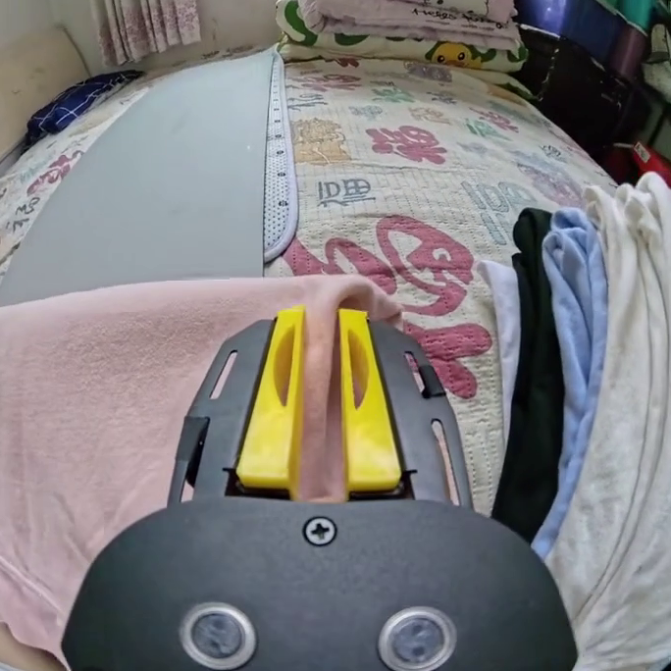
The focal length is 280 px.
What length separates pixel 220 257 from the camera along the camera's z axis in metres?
0.291

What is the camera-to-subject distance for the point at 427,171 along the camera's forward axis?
1.369 feet

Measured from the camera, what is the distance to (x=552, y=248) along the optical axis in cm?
21.6

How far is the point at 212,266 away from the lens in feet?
0.935

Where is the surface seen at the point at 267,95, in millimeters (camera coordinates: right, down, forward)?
(-175, -630, 554)

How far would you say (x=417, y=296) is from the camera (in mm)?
303

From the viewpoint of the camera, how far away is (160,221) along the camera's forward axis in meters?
0.324

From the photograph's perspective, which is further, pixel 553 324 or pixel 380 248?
pixel 380 248

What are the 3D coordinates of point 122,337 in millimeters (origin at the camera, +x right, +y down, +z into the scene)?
(-181, 4, 195)

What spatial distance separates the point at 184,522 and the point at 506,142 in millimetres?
832

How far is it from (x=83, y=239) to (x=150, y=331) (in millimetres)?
301

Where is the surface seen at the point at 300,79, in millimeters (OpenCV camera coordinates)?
(-104, -814, 657)

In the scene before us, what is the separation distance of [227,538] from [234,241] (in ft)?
1.041

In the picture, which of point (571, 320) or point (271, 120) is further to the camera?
point (271, 120)

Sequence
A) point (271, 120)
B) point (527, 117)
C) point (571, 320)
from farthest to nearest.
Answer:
point (527, 117) > point (271, 120) > point (571, 320)

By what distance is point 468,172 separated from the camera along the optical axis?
427 mm

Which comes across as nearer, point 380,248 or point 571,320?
point 571,320

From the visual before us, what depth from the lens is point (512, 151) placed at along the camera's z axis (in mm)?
494

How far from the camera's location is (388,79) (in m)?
0.682

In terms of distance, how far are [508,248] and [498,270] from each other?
10.2 centimetres

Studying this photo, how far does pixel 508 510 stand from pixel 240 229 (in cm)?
40.5

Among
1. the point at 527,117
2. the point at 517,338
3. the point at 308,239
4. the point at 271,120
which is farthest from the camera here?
the point at 527,117

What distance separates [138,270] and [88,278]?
9.1cm
